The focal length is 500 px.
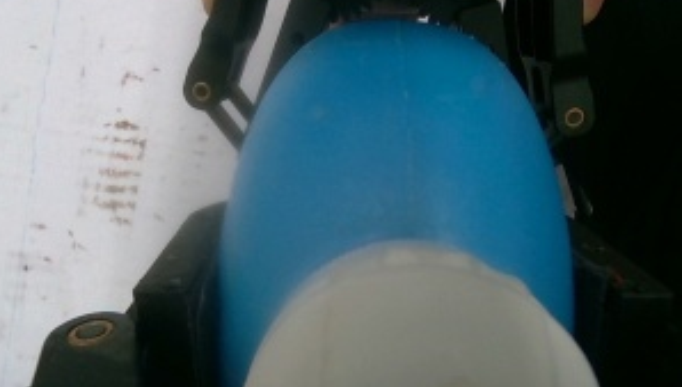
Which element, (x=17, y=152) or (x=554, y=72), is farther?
(x=17, y=152)

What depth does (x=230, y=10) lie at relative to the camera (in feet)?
0.405

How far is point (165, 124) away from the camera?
1.122 ft

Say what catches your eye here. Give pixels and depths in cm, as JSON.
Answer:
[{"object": "blue bottle", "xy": [399, 159], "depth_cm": 6.7}, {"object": "white cap", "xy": [424, 381], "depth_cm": 5.4}]

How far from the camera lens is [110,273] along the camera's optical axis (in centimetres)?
34.5

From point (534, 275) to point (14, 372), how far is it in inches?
15.70

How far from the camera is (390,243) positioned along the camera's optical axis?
63 millimetres

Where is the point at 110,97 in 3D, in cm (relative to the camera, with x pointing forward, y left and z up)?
(34.1, 16.0, 6.7)

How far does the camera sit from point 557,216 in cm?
7.7

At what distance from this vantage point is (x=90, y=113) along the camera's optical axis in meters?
0.341

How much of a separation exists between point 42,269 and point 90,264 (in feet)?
0.115

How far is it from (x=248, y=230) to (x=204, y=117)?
28.6cm

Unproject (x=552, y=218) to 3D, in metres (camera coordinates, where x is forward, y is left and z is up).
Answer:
(0.076, -0.032, -0.004)

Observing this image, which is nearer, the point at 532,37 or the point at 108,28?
the point at 532,37

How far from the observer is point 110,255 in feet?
1.131

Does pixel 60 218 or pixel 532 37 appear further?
pixel 60 218

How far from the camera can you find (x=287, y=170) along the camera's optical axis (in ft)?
0.231
